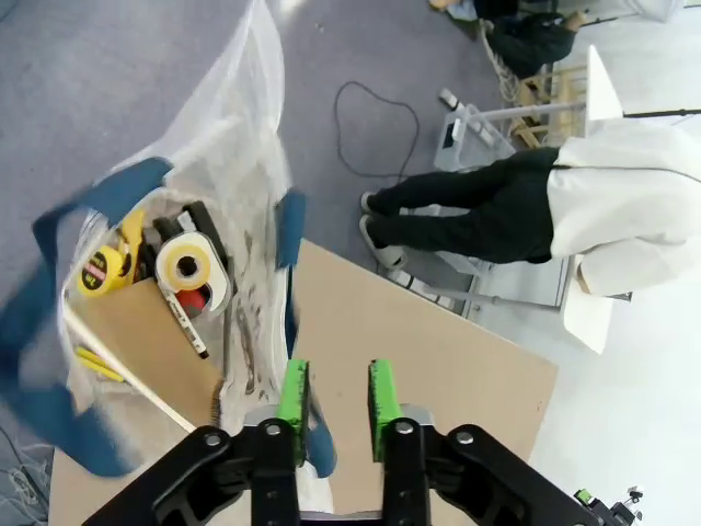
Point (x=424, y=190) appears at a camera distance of 1415 millimetres.
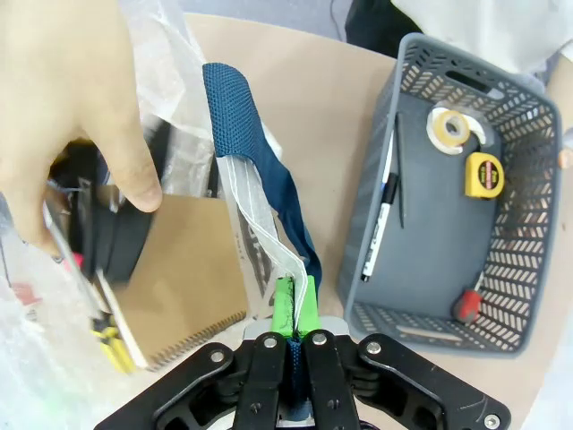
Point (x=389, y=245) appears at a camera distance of 407 millimetres.
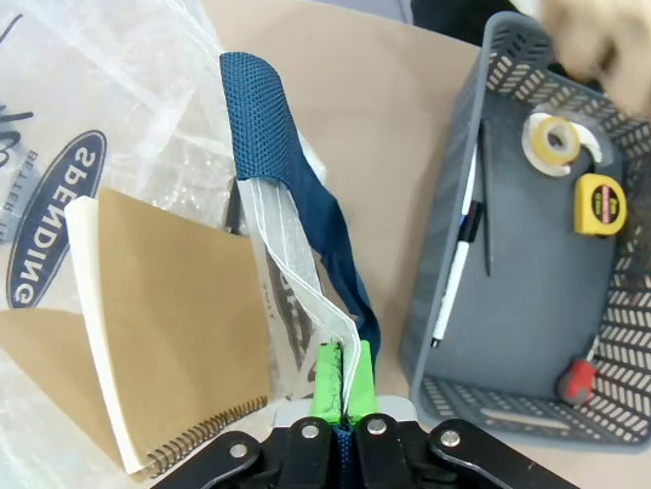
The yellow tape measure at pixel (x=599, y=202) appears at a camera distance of 385 millimetres.
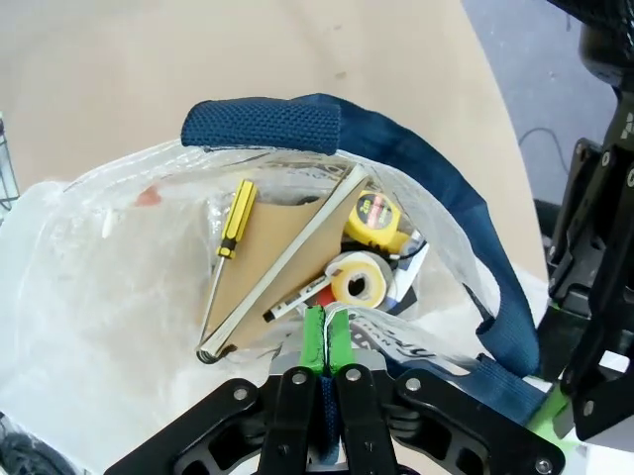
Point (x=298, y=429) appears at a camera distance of 80 millimetres.
